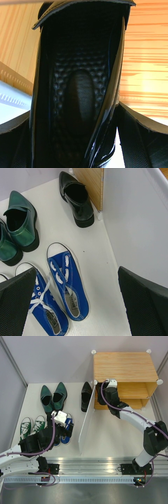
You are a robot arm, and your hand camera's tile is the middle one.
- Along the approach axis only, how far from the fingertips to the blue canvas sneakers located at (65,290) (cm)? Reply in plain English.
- Along where the gripper points, the separation between its tips and the blue canvas sneakers located at (65,290) is 7.6 cm.
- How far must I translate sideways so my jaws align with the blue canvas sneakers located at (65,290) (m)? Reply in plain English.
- The sideways correction needed to align the end effector with the blue canvas sneakers located at (65,290) is 0.031 m left.
